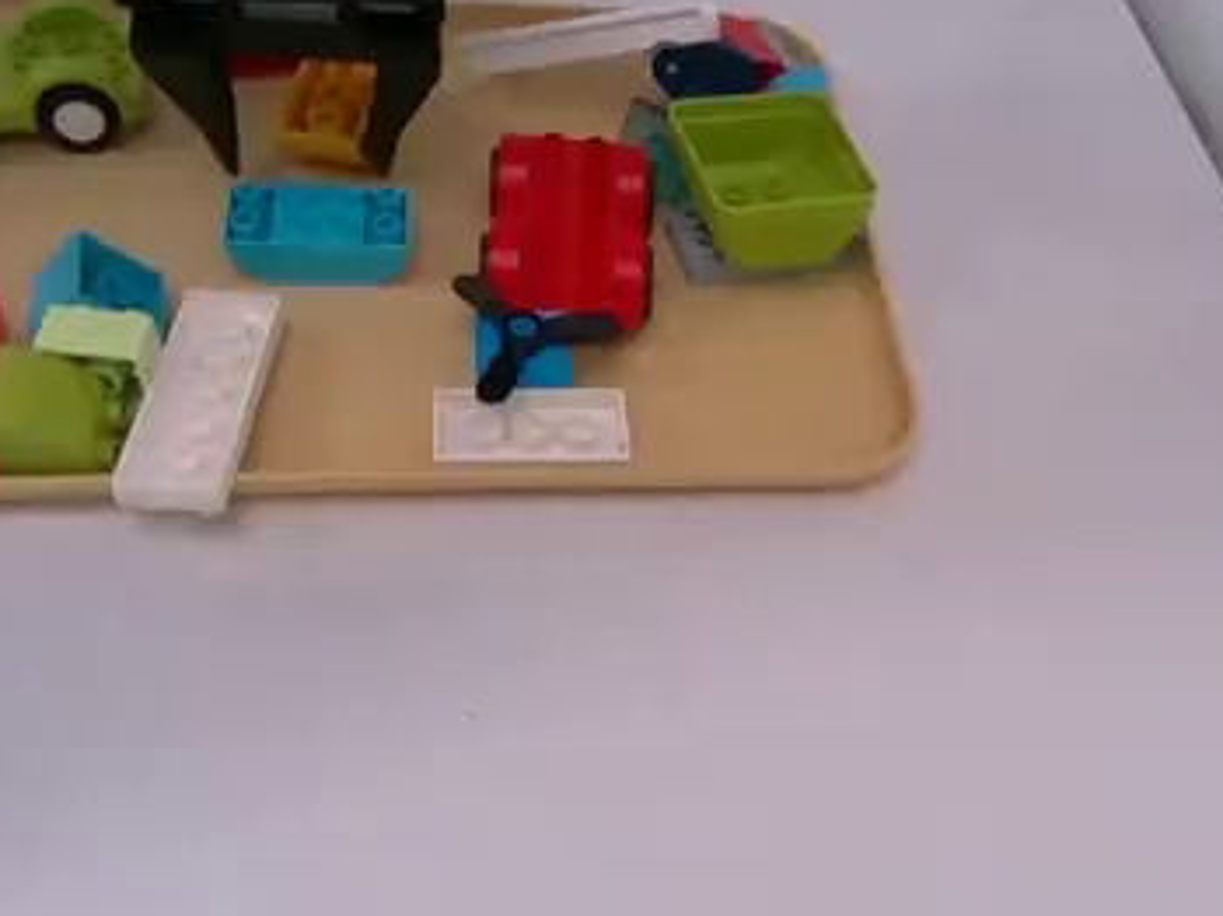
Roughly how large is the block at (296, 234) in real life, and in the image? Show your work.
Real size: about 6.3 cm
Edges: (225, 234), (410, 234)
Size in pixels = 410 - 225 = 185 px
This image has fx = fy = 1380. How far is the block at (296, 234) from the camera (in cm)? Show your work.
Distance = focal length * real size / size in pixels = 1380 * 6.3 / 185 = 47.0 cm
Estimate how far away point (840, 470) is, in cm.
47.4
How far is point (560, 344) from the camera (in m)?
0.470
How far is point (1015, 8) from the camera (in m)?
0.675
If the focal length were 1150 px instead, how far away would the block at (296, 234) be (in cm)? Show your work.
Distance = focal length * real size / size in pixels = 1150 * 6.3 / 185 = 39.2 cm
